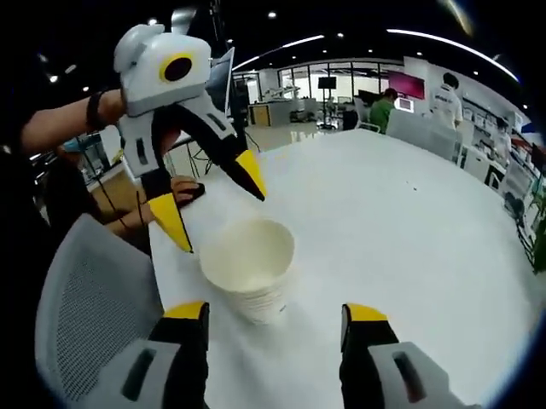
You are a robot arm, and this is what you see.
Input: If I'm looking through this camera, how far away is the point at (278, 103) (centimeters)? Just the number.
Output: 385.8
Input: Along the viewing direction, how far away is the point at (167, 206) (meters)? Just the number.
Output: 0.123
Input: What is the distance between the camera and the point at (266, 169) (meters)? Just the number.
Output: 0.516
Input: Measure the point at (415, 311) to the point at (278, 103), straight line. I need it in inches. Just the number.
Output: 189.0
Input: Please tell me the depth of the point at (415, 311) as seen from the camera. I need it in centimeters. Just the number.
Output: 15.8
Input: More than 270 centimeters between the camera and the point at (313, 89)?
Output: Yes.
